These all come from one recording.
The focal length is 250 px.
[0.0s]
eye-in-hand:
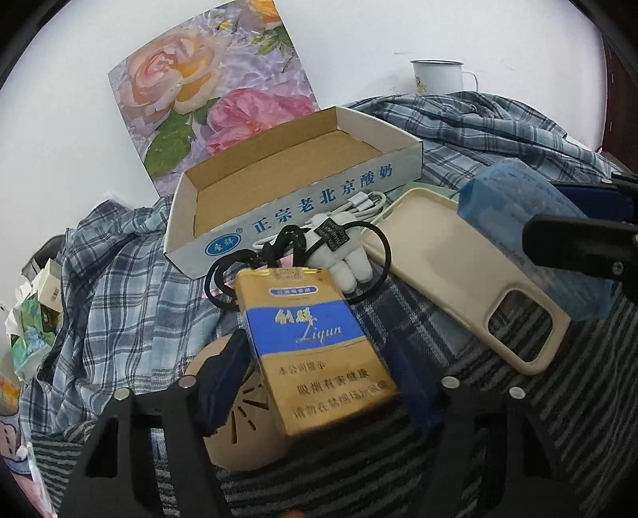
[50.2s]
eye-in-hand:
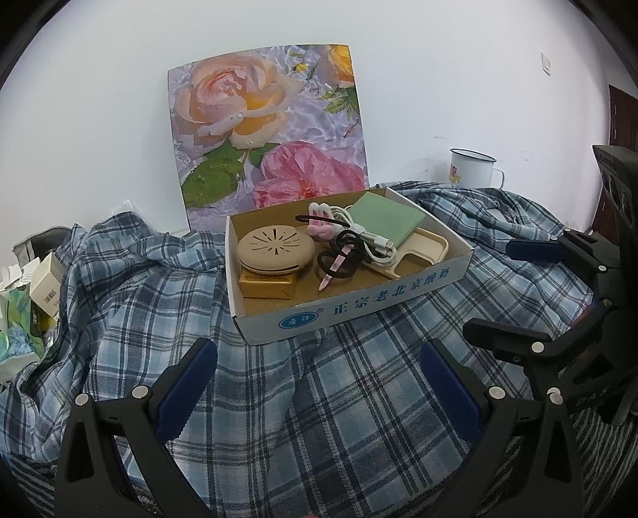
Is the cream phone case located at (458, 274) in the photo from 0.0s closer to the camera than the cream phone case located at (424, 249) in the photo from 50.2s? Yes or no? Yes.
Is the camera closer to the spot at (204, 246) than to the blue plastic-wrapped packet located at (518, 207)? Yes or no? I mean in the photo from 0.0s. No.
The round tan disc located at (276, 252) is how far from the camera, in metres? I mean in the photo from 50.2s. 0.238 m.
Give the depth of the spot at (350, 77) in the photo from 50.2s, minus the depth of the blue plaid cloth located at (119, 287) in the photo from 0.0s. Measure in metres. 0.094 m.
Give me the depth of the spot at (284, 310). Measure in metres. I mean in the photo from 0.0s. 0.114 m.
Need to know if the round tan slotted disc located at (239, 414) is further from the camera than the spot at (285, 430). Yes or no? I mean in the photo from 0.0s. Yes.
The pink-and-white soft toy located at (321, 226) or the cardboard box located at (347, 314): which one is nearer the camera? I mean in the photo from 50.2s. The cardboard box.
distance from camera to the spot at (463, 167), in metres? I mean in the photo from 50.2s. 0.395 m.
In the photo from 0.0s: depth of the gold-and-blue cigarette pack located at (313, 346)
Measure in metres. 0.102 m.
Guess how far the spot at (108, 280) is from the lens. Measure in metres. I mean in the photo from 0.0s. 0.212 m.
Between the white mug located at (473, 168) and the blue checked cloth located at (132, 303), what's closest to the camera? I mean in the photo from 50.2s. The blue checked cloth.
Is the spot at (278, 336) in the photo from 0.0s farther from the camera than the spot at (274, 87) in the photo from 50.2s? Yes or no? No.
